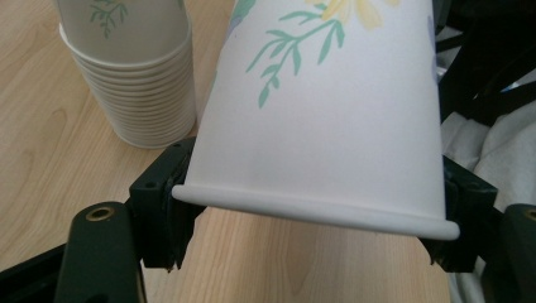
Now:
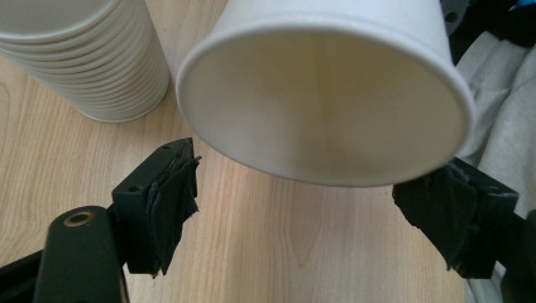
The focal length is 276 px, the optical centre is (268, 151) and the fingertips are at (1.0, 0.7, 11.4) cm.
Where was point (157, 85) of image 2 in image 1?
[186, 121]
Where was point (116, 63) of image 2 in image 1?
[164, 95]
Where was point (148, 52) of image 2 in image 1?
[186, 93]
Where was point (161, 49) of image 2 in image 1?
[194, 96]
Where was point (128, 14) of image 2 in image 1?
[181, 64]
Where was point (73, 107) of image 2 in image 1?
[115, 132]
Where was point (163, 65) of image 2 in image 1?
[193, 107]
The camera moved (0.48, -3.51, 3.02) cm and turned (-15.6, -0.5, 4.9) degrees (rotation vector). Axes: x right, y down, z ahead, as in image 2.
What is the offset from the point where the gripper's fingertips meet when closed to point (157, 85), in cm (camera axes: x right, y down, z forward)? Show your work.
Match in image 1: (186, 121)
Lens distortion: small
Without the rotation = (186, 121) rotated by (15.6, 0.5, -4.9) degrees = (177, 49)
Disparity in y = 49 - 85 = -36 px
Pixels from centre = 49 - 151 = -102 px
Depth = (focal length * move down - pixels from centre * move ahead) / disparity = (276 * (-3.51) - (-102) * 3.02) / (-36) = (-968.76 - (-308.04)) / (-36) = -660.72 / (-36) = 18.4 cm
Right of the camera = (x - centre x) * depth / focal length = (157 - 268) * 18.4 / 276 = -7.4 cm
Down from the camera = (y - centre y) * depth / focal length = (85 - 151) * 18.4 / 276 = -4.4 cm
From the fingertips = (right, down, depth) - fingertips = (-7.4, -4.4, 18.4) - (1.0, 0.7, 11.4) = (-8.4, -5.1, 7.0) cm
Is that point where the fingertips would close? no
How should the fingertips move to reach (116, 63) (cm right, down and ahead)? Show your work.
Match in image 1: (164, 95)
Lens distortion: small
Without the rotation = (164, 95) rotated by (15.6, 0.5, -4.9) degrees = (149, 21)
Disparity in y = 21 - 63 = -42 px
Pixels from centre = 21 - 151 = -130 px
Depth = (focal length * move down - pixels from centre * move ahead) / disparity = (276 * (-3.51) - (-130) * 3.02) / (-42) = (-968.76 - (-392.6)) / (-42) = -576.16 / (-42) = 13.7 cm
Right of the camera = (x - centre x) * depth / focal length = (116 - 268) * 13.7 / 276 = -7.5 cm
Down from the camera = (y - centre y) * depth / focal length = (63 - 151) * 13.7 / 276 = -4.4 cm
From the fingertips = (right, down, depth) - fingertips = (-7.5, -4.4, 13.7) - (1.0, 0.7, 11.4) = (-8.5, -5.1, 2.3) cm
Is that point where the fingertips would close? no
